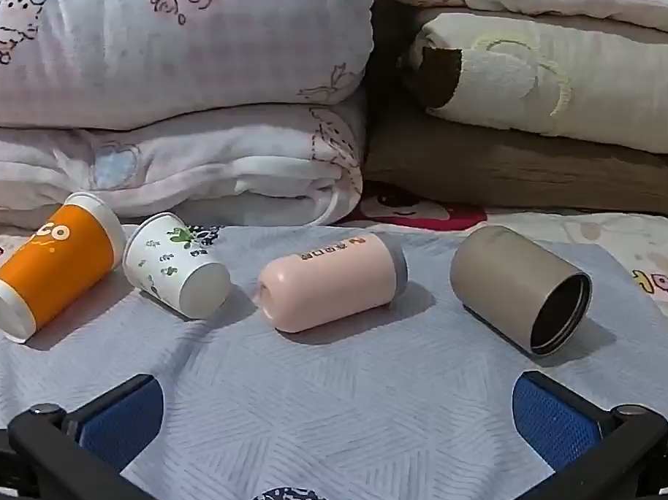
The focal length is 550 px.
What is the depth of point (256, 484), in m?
0.306
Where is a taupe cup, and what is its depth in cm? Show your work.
Pixel: (514, 284)
Edge pixels: (492, 326), (542, 249)
Span in the image = √((542 - 492)² + (326 - 249)²) = 92 px
Real span ≈ 7.4 cm
Distance = focal length × real span / span in the image = 550 × 7.4 / 92 = 44.2 cm
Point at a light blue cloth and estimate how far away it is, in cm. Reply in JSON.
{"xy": [376, 419], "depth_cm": 35.9}
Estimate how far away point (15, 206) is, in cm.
58.8
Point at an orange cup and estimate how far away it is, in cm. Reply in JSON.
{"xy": [76, 247], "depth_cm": 44.3}
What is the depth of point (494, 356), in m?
0.419
